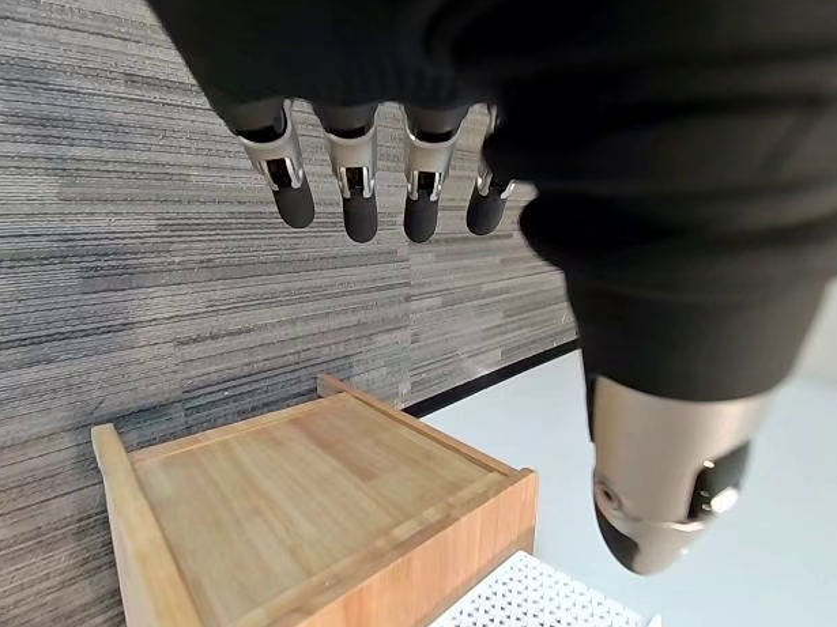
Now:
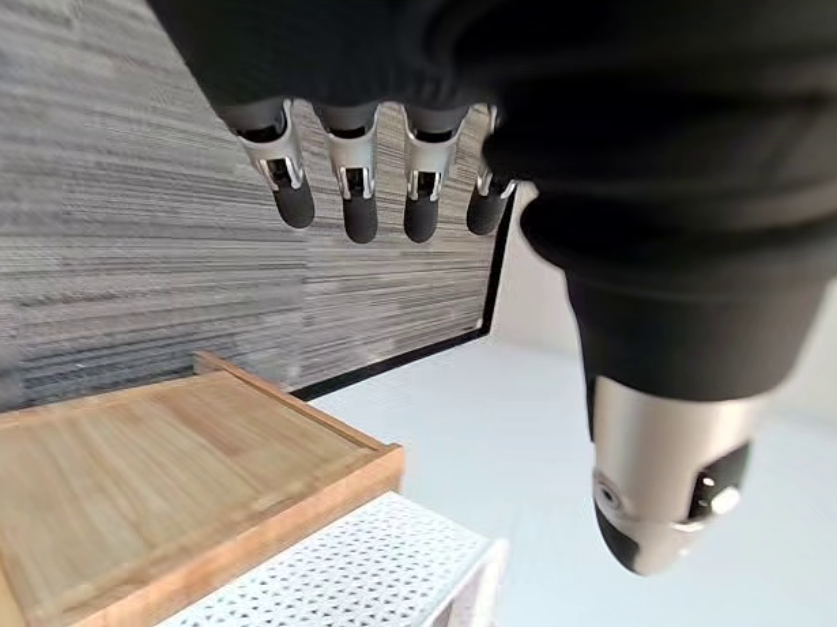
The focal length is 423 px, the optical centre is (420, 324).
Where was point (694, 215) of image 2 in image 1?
on the gripper
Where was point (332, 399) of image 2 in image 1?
[444, 414]
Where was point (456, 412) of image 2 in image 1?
[575, 425]
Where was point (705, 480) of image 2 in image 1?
on the gripper
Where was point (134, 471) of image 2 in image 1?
[283, 495]
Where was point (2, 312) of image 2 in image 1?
[165, 351]
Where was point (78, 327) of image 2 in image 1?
[223, 359]
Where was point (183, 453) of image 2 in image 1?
[322, 477]
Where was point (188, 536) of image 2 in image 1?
[340, 564]
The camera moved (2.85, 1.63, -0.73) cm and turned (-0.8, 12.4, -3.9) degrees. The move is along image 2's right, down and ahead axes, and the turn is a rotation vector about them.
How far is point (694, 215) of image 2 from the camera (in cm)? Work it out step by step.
Match in image 1: it moves with the camera, so can't triangulate
Depth ≈ 5.3 cm
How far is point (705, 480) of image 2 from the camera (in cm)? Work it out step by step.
Match in image 1: it moves with the camera, so can't triangulate
Depth ≈ 7.6 cm
